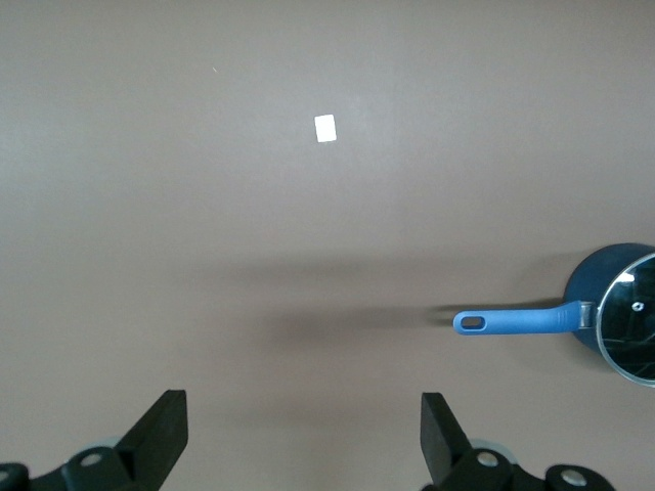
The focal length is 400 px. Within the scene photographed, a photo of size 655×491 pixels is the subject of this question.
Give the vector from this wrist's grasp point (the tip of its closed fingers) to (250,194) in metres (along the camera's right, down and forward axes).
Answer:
(-0.098, -0.136, 0.369)

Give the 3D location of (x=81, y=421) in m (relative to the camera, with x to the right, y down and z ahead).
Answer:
(-0.381, 0.263, 0.600)

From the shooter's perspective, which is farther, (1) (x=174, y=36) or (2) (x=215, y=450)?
(2) (x=215, y=450)

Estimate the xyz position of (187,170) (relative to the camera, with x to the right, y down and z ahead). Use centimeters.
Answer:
(-19.1, -10.7, 52.9)

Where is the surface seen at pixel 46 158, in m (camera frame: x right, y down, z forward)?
(-0.384, -0.124, 0.531)

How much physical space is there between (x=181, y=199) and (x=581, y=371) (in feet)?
2.015

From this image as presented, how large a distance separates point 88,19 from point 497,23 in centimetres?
51.5

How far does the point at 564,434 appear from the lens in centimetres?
58.1

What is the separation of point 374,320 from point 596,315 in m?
0.270

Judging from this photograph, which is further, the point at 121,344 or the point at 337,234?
the point at 121,344

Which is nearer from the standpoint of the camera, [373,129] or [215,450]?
[373,129]

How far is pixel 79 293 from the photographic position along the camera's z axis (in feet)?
1.849

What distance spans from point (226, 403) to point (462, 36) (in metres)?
0.597

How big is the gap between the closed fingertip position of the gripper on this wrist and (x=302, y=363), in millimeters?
423

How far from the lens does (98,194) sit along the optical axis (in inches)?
21.19

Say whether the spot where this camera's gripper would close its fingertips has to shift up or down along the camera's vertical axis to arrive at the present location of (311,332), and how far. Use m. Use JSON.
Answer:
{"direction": "down", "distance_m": 0.056}

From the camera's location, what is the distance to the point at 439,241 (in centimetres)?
53.9

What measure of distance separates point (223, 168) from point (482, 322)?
14.98 inches

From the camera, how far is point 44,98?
1.698 ft

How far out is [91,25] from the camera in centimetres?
50.0

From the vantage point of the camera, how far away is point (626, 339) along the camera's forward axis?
20.06 inches

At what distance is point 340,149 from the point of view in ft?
1.705

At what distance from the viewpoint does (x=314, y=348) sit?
569 millimetres

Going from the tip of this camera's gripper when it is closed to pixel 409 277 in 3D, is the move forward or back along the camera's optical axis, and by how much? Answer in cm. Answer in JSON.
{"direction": "forward", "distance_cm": 38.4}

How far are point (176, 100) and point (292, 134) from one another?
15.7 centimetres
